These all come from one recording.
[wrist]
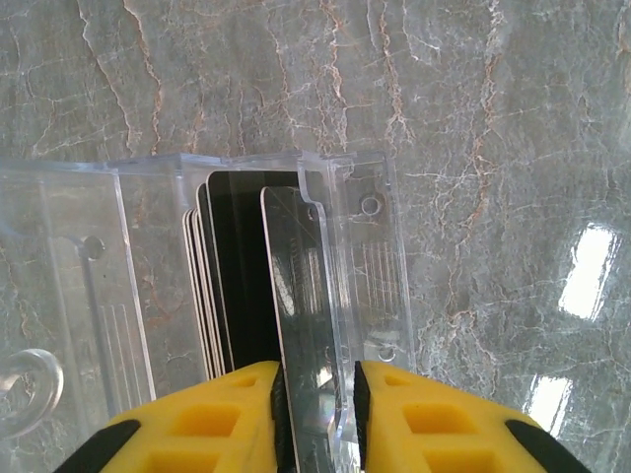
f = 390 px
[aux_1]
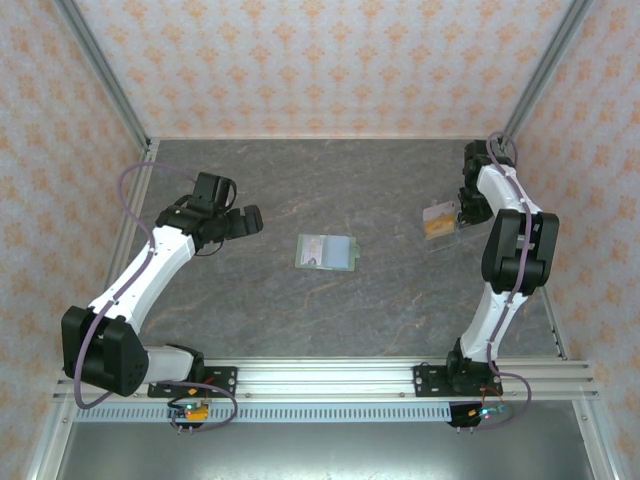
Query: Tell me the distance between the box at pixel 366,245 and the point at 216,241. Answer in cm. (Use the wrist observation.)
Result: 7.9 centimeters
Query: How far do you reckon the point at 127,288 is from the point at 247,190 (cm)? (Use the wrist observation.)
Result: 10.7 centimeters
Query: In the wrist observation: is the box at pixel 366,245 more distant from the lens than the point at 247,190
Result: Yep
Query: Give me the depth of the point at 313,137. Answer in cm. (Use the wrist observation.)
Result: 15.6 centimeters
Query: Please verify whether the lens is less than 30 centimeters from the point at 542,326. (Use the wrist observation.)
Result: Yep
